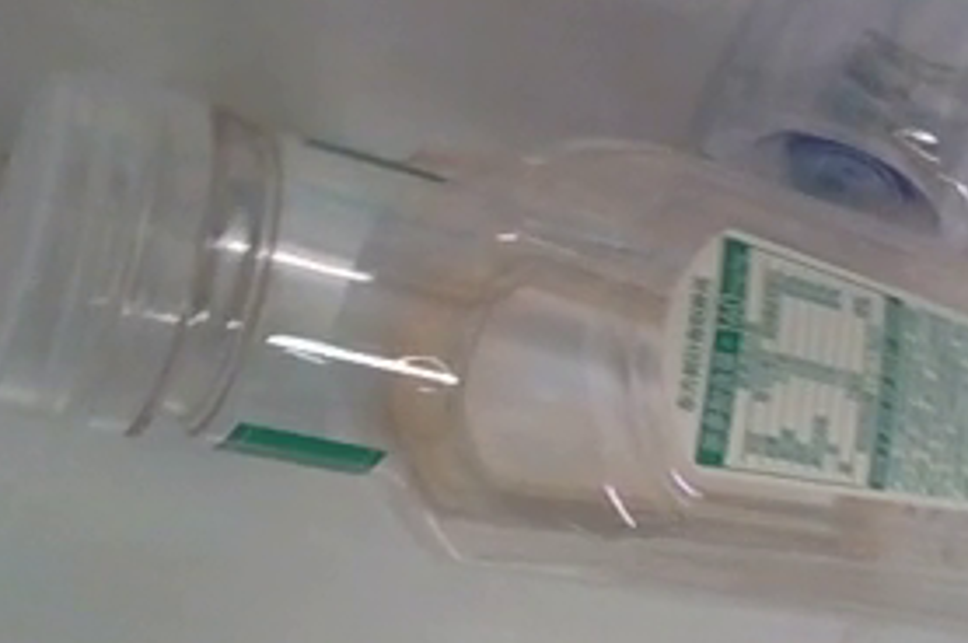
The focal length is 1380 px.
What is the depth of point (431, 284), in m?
0.16
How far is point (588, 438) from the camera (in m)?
0.17
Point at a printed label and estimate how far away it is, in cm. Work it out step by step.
Pixel: (822, 382)
Edges: (857, 493), (901, 295)
Apparent size = √((901 - 857)² + (493 - 295)²) = 203 px
True size ≈ 2.8 cm
Depth = focal length × true size / apparent size = 1380 × 2.8 / 203 = 19.0 cm
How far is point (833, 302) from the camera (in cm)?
18.2
